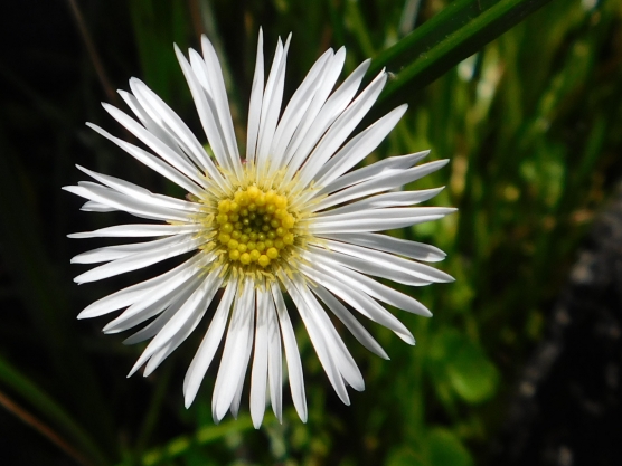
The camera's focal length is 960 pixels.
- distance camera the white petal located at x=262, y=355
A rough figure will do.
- Estimated at 6 cm.
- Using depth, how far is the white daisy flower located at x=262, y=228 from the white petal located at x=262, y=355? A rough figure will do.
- My estimate is 1 cm.
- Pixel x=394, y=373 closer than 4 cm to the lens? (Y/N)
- N.
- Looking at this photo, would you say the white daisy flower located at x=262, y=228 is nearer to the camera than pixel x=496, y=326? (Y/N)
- Y.
